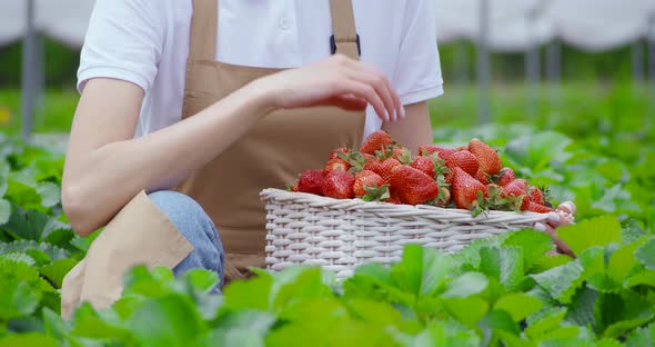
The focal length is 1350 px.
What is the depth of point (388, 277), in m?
1.252
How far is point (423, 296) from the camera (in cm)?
123.9
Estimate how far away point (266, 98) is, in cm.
145.0
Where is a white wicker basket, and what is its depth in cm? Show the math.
Pixel: (368, 229)
Edges: (268, 231), (545, 218)
Size in pixels = sqrt((545 - 268)**2 + (231 - 218)**2) = 277 px
True size ~ 30.3 cm
Distance = focal length * true size / size in pixels = 1350 * 30.3 / 277 = 147.7 cm
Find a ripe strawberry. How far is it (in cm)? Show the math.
Pixel: (413, 185)
Edges: (392, 174), (436, 196)
Size in pixels = sqrt((436 - 392)**2 + (196 - 174)**2) = 49 px
True size ~ 5.5 cm
Distance = focal length * true size / size in pixels = 1350 * 5.5 / 49 = 151.5 cm
